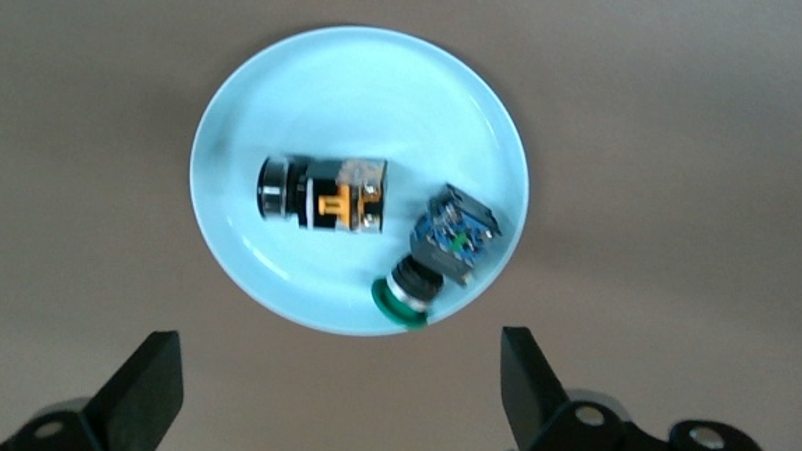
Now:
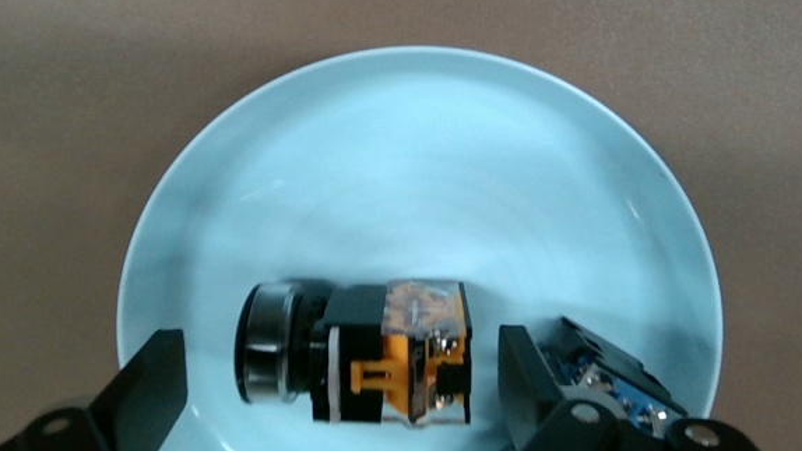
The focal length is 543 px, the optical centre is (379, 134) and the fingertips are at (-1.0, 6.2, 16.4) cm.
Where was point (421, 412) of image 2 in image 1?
[355, 225]
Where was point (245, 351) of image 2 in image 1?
[262, 193]
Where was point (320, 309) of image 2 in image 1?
[303, 170]
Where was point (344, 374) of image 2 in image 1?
[315, 204]
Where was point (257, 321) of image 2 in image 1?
[269, 177]
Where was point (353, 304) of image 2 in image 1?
[322, 168]
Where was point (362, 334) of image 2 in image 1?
[325, 183]
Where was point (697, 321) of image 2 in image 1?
[518, 190]
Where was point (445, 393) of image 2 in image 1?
[369, 216]
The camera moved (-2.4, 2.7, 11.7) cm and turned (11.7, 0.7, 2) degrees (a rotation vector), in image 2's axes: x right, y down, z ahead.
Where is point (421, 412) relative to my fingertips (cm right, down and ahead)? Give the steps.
Same point in image 1: (355, 225)
Lens distortion: small
With the camera's turn undone = (355, 225) rotated by (-11.7, -0.7, -2) degrees = (352, 346)
Shift in x = 352 - 421 = -69 px
Pixels from centre = 352 - 379 = -27 px
Depth = (focal length * move right - pixels from centre * move ahead) / shift = (543 * (-2.4) - (-27) * 11.7) / (-69) = (-1303.2 - (-315.9)) / (-69) = -987.3 / (-69) = 14.3 cm
Right of the camera = (x - centre x) * depth / focal length = (421 - 379) * 14.3 / 543 = 1.1 cm
Down from the camera = (y - centre y) * depth / focal length = (412 - 134) * 14.3 / 543 = 7.3 cm
From the fingertips = (right, down, depth) - fingertips = (1.1, 7.3, 14.3) - (-1.0, 6.2, 16.4) = (2.1, 1.1, -2.1) cm
Would closing now pinch that exact spot? maybe
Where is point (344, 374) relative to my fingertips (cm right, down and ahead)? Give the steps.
Same point in image 1: (315, 204)
Lens distortion: small
With the camera's turn undone = (315, 204) rotated by (-11.7, -0.7, -2) degrees = (310, 324)
Shift in y = 324 - 374 = -50 px
Pixels from centre = 324 - 134 = 190 px
Depth = (focal length * move down - pixels from centre * move ahead) / shift = (543 * 2.7 - 190 * 11.7) / (-50) = (1466.1 - 2223) / (-50) = -756.9 / (-50) = 15.1 cm
Right of the camera = (x - centre x) * depth / focal length = (344 - 379) * 15.1 / 543 = -1.0 cm
Down from the camera = (y - centre y) * depth / focal length = (374 - 134) * 15.1 / 543 = 6.7 cm
From the fingertips = (right, down, depth) - fingertips = (-1.0, 6.7, 15.1) - (-1.0, 6.2, 16.4) = (0.0, 0.5, -1.3) cm
Would closing now pinch that exact spot? yes
